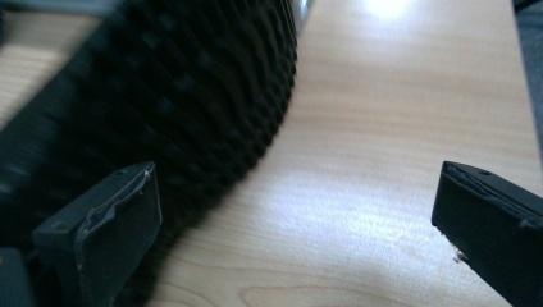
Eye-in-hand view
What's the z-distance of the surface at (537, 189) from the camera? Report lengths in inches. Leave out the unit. 5.7
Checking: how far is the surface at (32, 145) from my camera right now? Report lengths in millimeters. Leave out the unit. 76
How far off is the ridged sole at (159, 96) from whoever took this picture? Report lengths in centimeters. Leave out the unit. 10.1
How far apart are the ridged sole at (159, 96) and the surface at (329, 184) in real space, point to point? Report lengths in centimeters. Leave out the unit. 10.4
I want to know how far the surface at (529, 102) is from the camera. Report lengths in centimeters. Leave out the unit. 17.3
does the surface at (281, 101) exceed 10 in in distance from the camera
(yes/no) no
